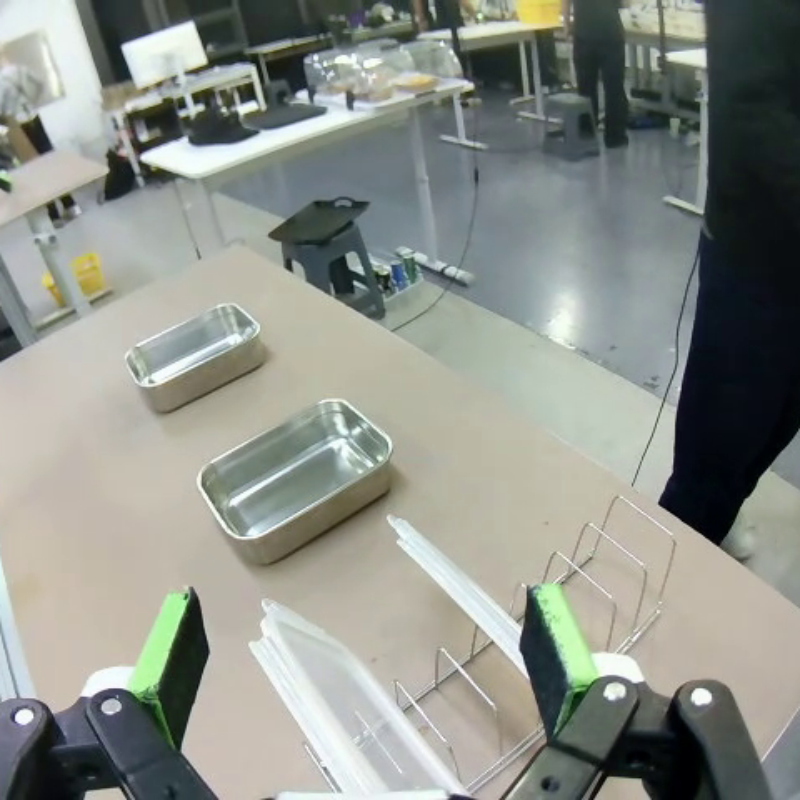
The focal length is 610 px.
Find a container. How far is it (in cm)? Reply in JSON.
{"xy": [294, 482], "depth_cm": 65.6}
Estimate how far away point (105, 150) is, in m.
5.15
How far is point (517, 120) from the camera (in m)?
4.52
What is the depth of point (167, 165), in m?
1.89
